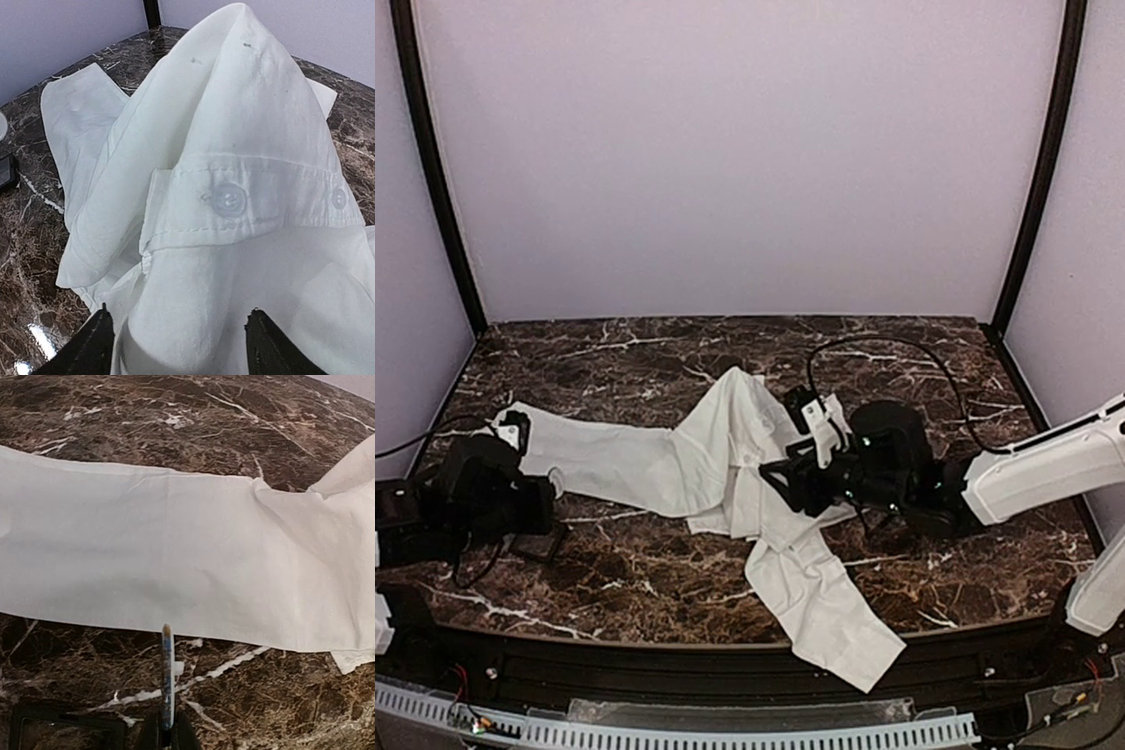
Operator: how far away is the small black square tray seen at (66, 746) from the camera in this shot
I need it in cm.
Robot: 15.0 centimetres
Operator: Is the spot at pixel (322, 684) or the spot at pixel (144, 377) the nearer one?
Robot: the spot at pixel (322, 684)
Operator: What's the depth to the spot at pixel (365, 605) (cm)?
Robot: 20.1 centimetres
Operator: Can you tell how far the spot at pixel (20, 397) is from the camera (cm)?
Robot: 27.9 centimetres
